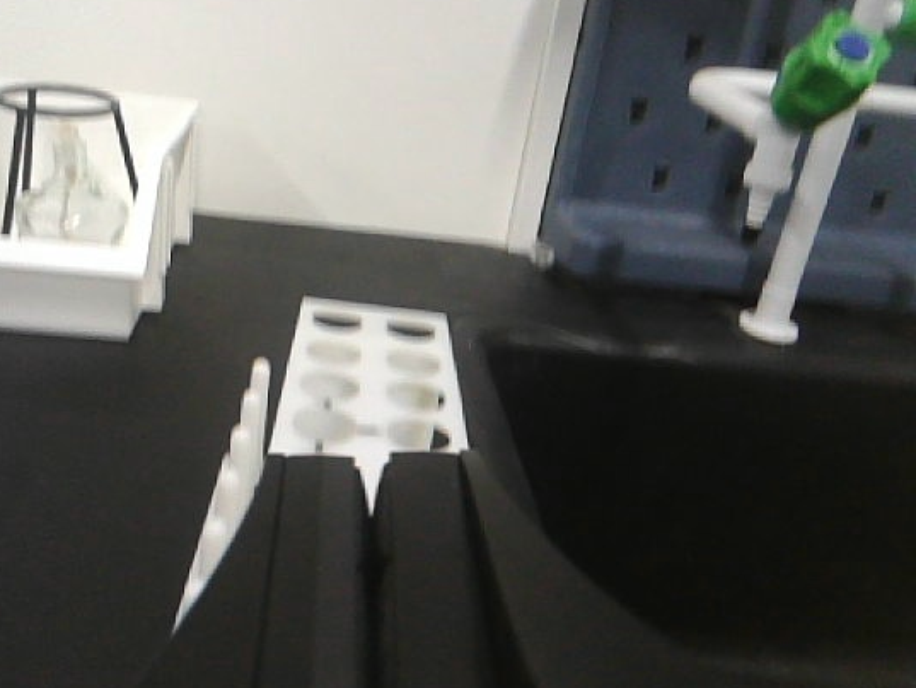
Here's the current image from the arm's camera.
I'm curious how wide the green-capped tap located at (838, 60) is. Roughly is fine.
Answer:
37 millimeters.
